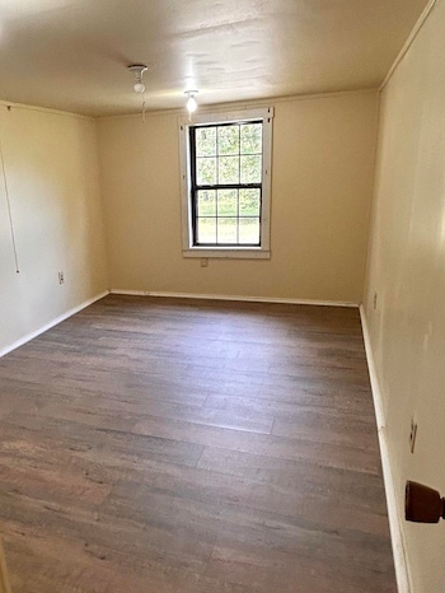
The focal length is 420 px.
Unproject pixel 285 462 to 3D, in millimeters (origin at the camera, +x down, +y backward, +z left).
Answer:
(891, -2333, -312)

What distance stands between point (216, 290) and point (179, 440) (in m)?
2.91

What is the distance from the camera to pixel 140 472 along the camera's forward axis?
220 cm

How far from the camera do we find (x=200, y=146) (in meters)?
4.94

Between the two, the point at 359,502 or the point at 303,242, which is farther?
the point at 303,242

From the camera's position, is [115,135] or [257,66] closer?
[257,66]

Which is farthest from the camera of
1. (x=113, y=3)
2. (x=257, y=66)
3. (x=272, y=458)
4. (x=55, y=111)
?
(x=55, y=111)

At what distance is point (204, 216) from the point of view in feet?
16.9

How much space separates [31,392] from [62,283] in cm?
184

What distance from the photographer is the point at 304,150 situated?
461cm

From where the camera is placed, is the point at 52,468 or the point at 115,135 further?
the point at 115,135

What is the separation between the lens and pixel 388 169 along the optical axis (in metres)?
3.25

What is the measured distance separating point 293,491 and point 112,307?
3380mm

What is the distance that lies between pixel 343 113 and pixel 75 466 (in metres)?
4.02

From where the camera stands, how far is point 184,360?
11.7ft

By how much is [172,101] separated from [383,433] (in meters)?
3.47

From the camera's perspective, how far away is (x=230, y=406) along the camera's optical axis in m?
2.88

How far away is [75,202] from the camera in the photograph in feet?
15.3

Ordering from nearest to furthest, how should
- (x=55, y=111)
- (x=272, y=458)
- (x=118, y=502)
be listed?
(x=118, y=502), (x=272, y=458), (x=55, y=111)

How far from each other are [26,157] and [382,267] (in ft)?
10.7

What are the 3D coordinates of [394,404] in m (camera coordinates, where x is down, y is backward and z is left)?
(0.55, -2.30, -0.84)

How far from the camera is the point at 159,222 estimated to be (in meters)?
5.13

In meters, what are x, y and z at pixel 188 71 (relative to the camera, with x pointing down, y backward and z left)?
(-1.57, -2.99, 0.26)
